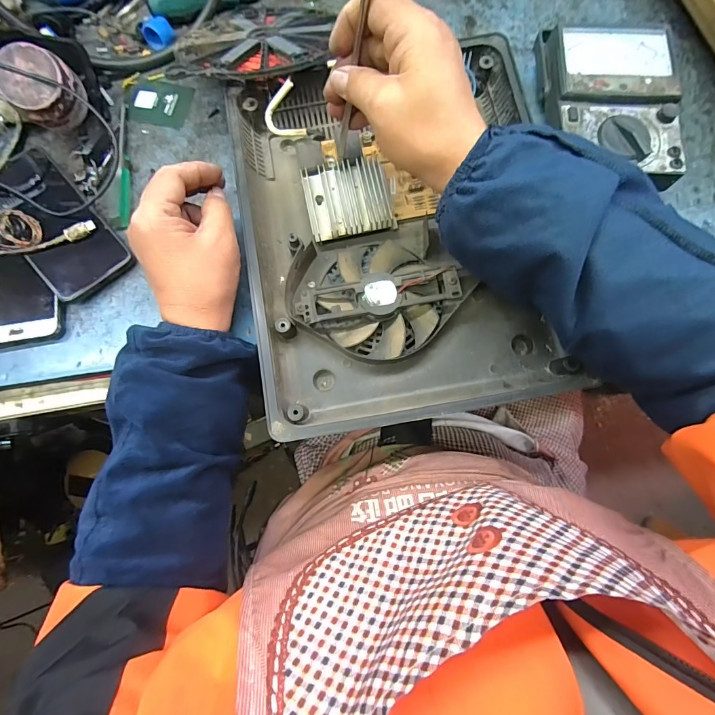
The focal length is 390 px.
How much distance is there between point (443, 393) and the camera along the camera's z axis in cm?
34.0

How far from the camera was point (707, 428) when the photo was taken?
0.776 ft

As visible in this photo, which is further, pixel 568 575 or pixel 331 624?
pixel 331 624

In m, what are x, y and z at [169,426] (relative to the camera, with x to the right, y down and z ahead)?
(-0.135, 0.049, 0.280)

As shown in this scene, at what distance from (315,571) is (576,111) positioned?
0.44 meters

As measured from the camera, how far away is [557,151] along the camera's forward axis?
24.5cm

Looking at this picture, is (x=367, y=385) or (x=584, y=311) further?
(x=367, y=385)

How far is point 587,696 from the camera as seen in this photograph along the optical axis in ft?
0.51

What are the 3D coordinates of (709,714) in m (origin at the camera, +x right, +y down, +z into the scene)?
(0.125, 0.126, 0.138)

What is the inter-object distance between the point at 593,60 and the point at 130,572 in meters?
0.59

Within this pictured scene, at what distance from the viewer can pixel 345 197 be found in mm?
369

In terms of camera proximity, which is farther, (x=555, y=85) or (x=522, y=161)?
(x=555, y=85)

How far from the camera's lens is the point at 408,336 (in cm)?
36.2

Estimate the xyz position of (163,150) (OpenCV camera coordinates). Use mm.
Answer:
(-210, -223, 421)

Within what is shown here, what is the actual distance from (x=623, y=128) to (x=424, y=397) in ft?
1.00

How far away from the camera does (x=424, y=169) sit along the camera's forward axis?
0.27m

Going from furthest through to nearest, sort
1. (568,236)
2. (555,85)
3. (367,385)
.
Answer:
(555,85)
(367,385)
(568,236)

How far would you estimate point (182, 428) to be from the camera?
284 millimetres

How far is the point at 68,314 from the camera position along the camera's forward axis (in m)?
0.38

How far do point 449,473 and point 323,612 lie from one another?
0.544 ft

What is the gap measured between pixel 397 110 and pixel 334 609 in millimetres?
296

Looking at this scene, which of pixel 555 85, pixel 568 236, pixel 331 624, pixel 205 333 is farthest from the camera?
pixel 555 85

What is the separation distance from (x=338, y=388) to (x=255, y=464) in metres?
0.86
